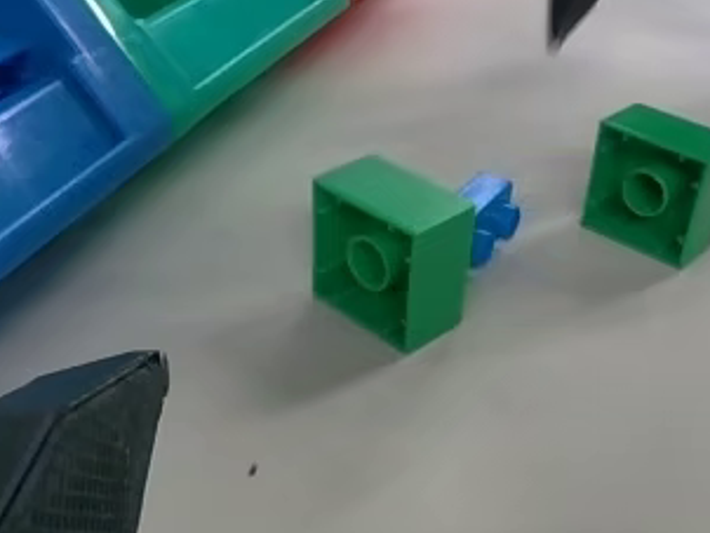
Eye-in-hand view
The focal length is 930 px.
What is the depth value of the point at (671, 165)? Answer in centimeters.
22.7 cm.

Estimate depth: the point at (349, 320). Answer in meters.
0.213 m.

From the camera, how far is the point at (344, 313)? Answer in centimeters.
21.4 cm.

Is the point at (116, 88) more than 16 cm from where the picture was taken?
Yep.

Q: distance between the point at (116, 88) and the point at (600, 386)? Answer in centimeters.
12.6 cm.

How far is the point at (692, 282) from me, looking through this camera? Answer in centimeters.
23.0 cm.

